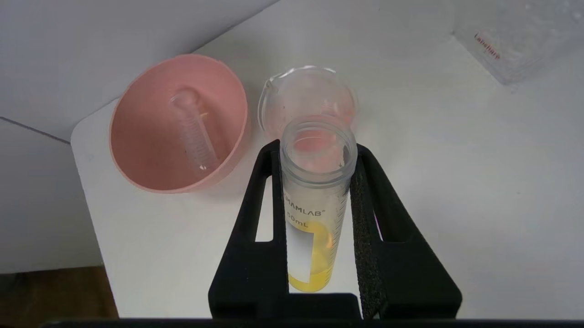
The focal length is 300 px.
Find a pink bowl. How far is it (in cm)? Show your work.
Pixel: (147, 146)
Edge pixels: (110, 133), (248, 115)
Size in the image = sqrt((248 - 110)**2 + (133 - 115)**2) = 139 px
Real size ~ 14.5 cm
Distance = focal length * real size / size in the image = 300 * 14.5 / 139 = 31.3 cm
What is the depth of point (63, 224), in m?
0.608
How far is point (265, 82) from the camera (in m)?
0.377
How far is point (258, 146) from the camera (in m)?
0.359
